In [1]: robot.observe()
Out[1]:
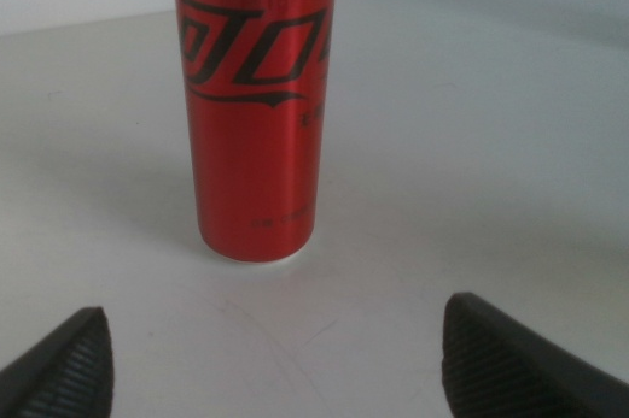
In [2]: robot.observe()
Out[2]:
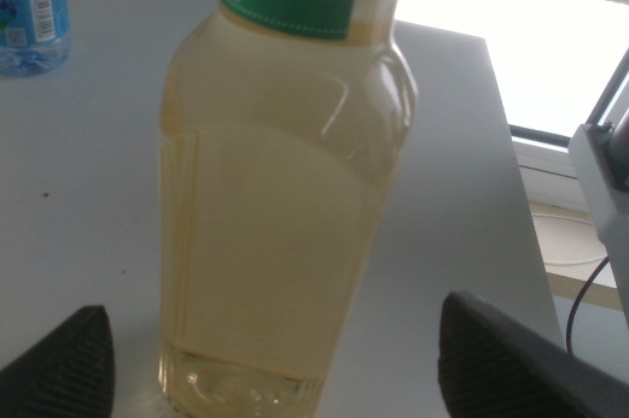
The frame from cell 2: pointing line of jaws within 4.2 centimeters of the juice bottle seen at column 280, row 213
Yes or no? yes
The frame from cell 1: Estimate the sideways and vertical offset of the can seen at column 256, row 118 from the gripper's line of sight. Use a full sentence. Move 0.6 centimeters to the left and 3.1 centimeters up to align with the can seen at column 256, row 118.
